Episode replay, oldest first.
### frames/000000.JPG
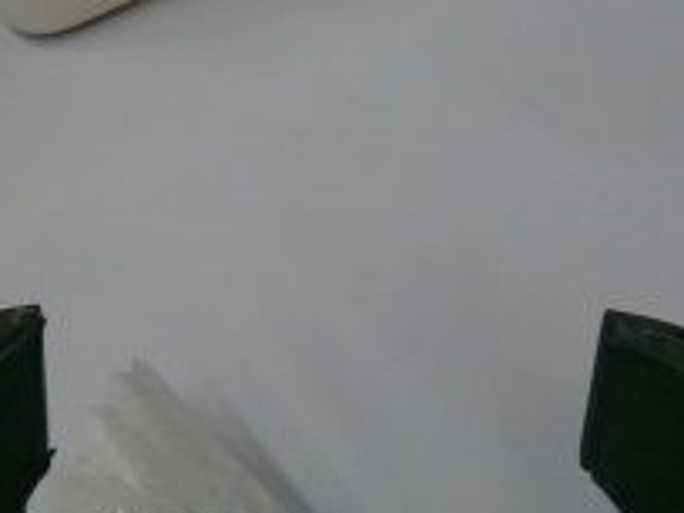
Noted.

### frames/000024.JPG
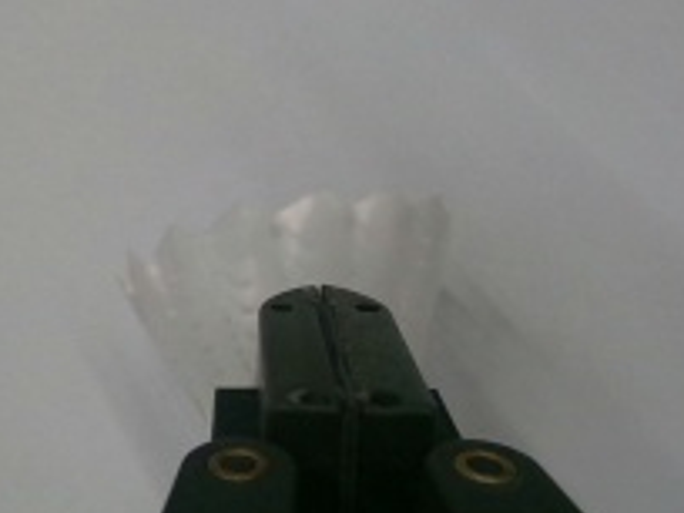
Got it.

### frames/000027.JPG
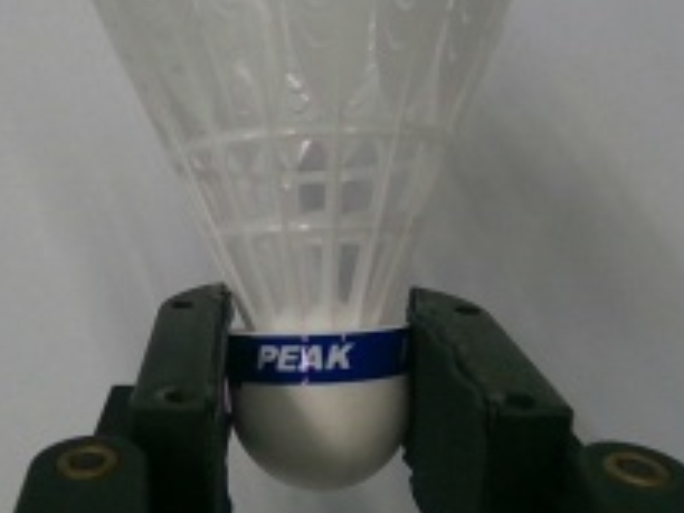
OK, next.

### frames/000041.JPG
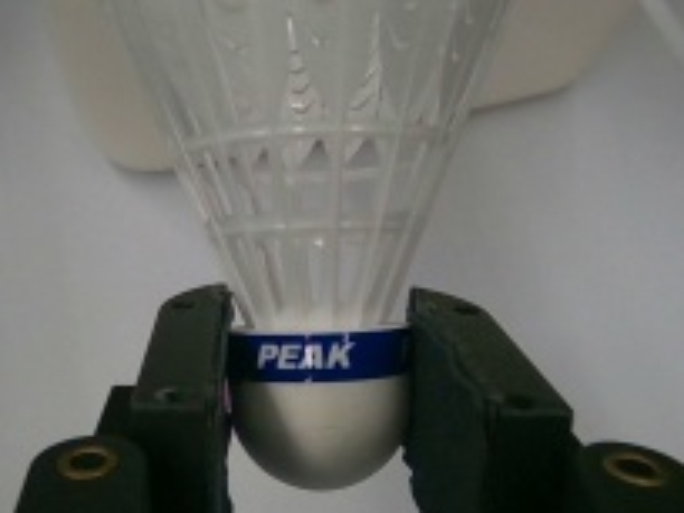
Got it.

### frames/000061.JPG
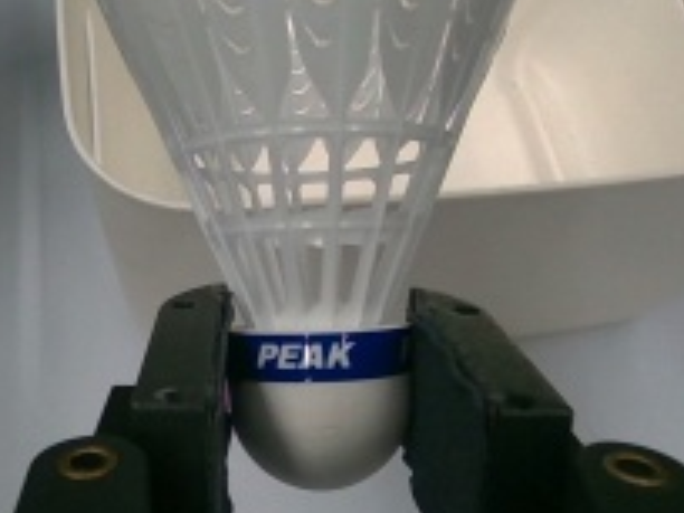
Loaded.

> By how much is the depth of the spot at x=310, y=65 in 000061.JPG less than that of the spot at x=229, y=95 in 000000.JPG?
23.1 centimeters
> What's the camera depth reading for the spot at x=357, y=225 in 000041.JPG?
8.8 centimeters
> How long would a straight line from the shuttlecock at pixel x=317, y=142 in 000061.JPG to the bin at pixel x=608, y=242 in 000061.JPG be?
19.2 centimeters
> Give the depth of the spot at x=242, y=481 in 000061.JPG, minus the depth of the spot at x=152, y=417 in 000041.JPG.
22.4 centimeters
